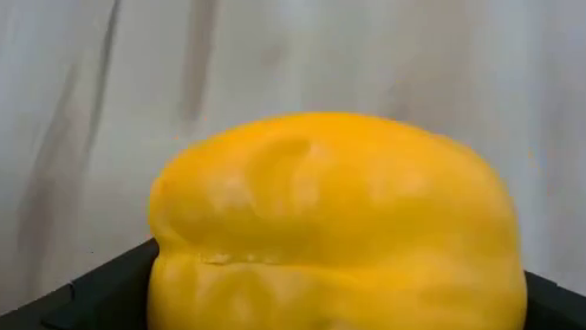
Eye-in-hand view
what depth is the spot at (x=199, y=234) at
The camera is 0.074 m from the spot at (x=199, y=234).
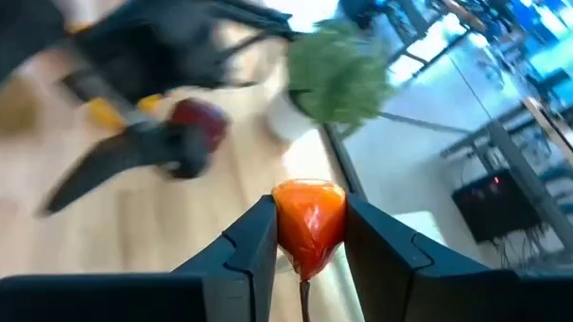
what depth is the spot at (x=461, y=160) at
The camera is 3.084 m from the spot at (x=461, y=160).
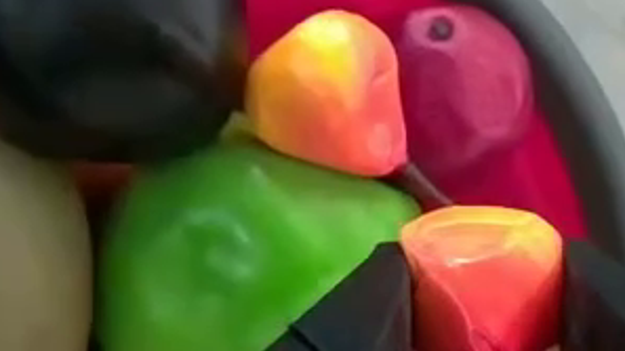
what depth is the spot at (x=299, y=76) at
The camera is 0.133 m from the spot at (x=299, y=76).
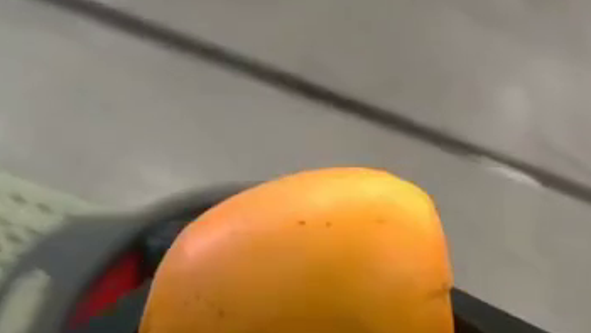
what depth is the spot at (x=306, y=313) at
The camera is 0.073 m from the spot at (x=306, y=313).
